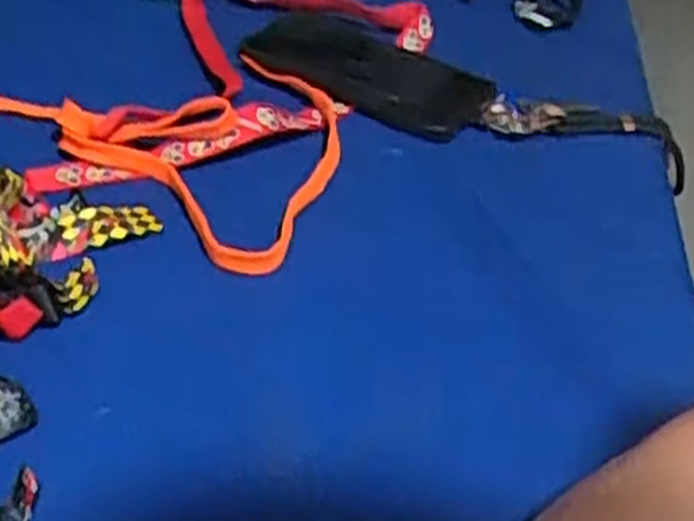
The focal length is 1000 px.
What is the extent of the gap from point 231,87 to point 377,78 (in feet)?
0.99

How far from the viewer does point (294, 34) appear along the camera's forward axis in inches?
31.46

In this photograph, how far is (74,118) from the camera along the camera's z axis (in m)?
0.57

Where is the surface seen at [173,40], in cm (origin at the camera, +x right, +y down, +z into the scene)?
(-13.4, -17.0, 76.5)

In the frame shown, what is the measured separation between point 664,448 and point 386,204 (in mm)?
292

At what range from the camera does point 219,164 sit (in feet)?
1.90

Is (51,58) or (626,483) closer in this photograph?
(626,483)

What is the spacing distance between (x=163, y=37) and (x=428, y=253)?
31.5 cm

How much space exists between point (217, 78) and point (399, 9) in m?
0.16

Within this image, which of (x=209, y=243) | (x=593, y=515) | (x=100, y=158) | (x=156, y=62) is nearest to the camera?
(x=593, y=515)

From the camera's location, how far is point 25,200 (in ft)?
1.65

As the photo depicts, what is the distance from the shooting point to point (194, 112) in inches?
22.45

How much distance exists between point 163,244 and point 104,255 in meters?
0.03

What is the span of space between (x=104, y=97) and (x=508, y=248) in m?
0.40

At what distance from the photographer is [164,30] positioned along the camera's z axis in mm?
766

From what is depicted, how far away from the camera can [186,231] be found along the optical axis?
524 mm

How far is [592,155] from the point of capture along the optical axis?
25.54 inches

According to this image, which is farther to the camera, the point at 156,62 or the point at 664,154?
the point at 156,62

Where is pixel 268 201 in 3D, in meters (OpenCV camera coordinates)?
(-0.048, -0.036, 0.604)

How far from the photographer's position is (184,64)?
2.573ft

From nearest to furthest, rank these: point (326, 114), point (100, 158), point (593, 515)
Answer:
point (593, 515), point (100, 158), point (326, 114)

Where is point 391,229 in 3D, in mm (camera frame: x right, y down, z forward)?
(26, -18, 585)
